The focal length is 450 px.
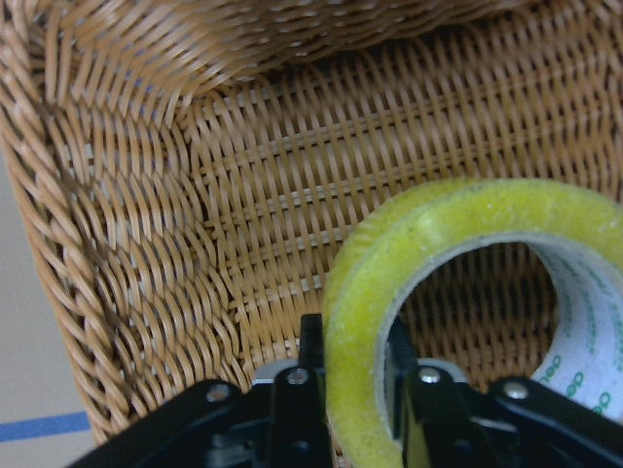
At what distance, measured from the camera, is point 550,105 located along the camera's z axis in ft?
0.647

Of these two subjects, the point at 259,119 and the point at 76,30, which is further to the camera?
the point at 259,119

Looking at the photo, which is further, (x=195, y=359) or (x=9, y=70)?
(x=195, y=359)

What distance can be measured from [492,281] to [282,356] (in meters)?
0.102

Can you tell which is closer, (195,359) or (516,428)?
(516,428)

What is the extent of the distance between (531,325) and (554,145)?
3.18 inches

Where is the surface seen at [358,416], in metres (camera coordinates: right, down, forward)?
(0.013, 0.056, 0.137)

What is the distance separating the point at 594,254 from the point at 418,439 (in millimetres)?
84

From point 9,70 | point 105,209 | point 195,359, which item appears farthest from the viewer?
point 195,359

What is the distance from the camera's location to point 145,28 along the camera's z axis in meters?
0.170

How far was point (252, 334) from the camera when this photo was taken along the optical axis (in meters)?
0.209

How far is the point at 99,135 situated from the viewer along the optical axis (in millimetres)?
179

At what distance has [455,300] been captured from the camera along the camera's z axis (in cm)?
20.6

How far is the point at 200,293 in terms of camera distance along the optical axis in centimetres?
20.5

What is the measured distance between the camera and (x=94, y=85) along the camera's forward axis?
175 mm

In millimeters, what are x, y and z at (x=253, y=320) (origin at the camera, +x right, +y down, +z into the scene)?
(-29, 40, 209)

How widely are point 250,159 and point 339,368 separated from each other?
0.106 metres

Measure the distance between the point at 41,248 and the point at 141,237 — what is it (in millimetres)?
37

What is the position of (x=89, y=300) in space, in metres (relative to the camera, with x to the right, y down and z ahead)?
(-0.085, 0.025, 0.168)

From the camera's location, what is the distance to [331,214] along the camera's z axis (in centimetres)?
20.4

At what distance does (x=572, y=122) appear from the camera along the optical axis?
0.197m

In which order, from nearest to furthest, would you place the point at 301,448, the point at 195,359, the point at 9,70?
the point at 301,448
the point at 9,70
the point at 195,359

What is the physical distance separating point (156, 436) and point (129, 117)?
139 millimetres
